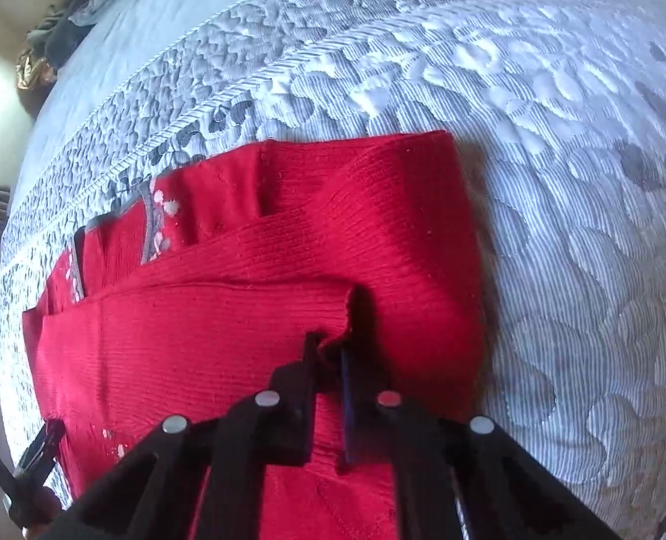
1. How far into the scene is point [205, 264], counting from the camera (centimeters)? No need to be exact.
15 cm.
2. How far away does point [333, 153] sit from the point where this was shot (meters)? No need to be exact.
0.13 m.
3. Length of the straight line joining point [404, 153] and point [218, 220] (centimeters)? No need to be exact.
11 cm.
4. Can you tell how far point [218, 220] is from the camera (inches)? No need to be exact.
6 in.
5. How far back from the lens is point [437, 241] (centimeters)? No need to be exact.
9 cm.
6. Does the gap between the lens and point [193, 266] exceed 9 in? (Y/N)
N.
